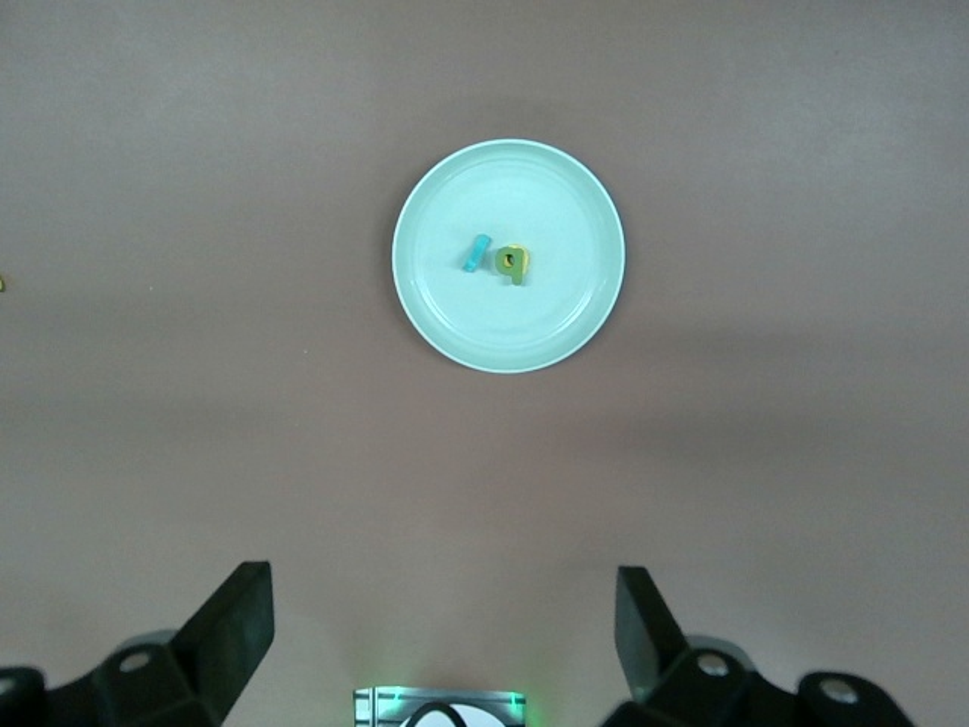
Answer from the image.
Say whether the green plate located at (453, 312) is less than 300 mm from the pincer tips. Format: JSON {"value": false}
